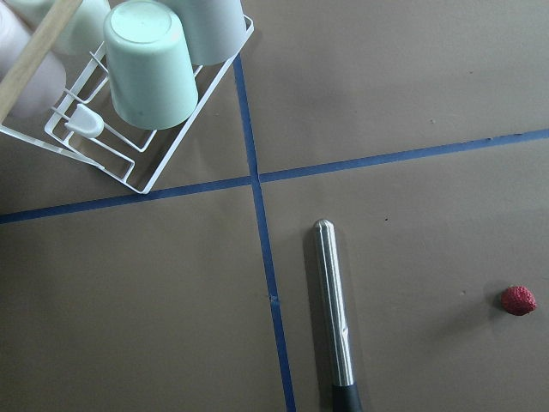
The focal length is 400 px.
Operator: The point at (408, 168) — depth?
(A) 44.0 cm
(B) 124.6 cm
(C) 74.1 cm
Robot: (A) 44.0 cm
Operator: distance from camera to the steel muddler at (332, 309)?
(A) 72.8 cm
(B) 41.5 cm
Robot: (B) 41.5 cm
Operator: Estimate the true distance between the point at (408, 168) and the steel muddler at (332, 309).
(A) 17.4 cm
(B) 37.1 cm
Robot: (A) 17.4 cm
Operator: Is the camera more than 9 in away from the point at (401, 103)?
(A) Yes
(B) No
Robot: (A) Yes
